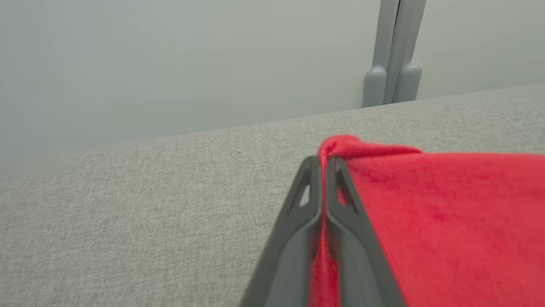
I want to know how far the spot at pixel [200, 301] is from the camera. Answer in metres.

Roughly 0.150 metres

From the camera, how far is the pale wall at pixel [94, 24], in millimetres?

Roughly 445 millimetres

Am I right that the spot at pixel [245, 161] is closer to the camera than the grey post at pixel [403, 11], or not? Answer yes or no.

Yes

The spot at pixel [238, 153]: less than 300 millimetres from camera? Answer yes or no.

Yes

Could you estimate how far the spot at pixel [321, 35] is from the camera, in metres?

Roughly 0.480 metres

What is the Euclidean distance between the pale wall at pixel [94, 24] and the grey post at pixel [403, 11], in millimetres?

Roughly 445 millimetres

